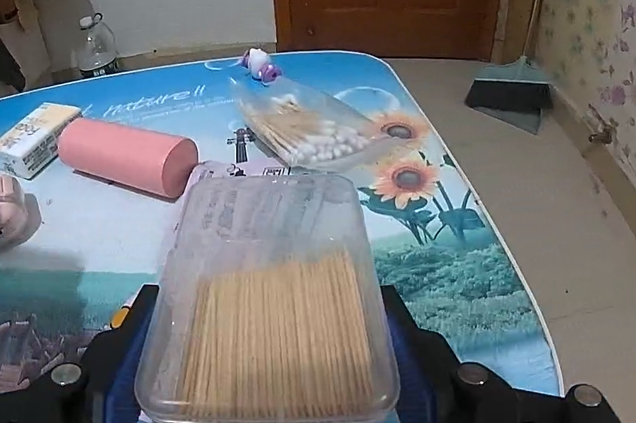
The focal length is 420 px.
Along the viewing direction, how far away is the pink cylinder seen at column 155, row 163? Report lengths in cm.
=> 21.0 cm
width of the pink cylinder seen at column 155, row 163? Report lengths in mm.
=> 32 mm
